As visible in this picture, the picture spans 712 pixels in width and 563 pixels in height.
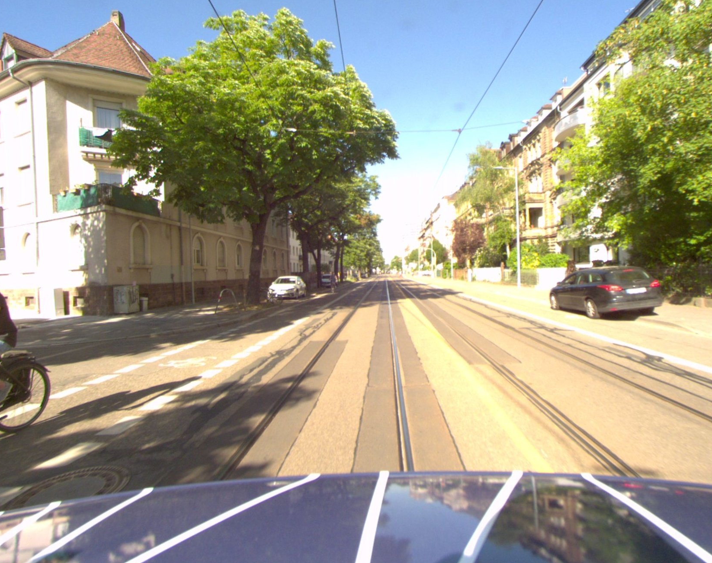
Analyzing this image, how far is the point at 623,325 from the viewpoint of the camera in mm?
11073

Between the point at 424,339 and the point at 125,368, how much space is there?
251 inches

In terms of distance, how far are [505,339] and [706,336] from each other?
460 cm

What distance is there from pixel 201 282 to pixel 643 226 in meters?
21.0

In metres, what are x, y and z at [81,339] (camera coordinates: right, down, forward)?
(-7.73, 1.64, 11.86)

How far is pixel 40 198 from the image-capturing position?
17.6m

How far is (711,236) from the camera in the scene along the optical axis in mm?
11202

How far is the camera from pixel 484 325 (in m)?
11.6

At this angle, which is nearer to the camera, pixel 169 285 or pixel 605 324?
pixel 605 324

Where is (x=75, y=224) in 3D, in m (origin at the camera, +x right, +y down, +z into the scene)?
(-10.80, -2.23, 16.18)

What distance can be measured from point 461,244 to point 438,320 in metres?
42.0

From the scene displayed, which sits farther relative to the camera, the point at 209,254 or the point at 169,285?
the point at 209,254

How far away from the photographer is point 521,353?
7.65 m

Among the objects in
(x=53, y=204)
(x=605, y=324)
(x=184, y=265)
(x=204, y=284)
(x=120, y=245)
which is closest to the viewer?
(x=605, y=324)

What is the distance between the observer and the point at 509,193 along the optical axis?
1518 inches

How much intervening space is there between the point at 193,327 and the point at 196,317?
266 centimetres

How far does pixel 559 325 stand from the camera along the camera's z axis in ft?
36.4

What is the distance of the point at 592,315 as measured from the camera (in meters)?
11.3

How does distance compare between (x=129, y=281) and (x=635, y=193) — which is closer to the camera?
(x=635, y=193)

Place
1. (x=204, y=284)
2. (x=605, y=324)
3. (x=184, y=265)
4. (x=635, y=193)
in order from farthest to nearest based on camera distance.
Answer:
(x=204, y=284), (x=184, y=265), (x=635, y=193), (x=605, y=324)

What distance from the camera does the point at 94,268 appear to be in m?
15.6

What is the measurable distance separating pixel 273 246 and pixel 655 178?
30414 mm

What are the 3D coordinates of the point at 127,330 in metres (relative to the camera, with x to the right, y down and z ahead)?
(-7.05, 1.53, 12.91)
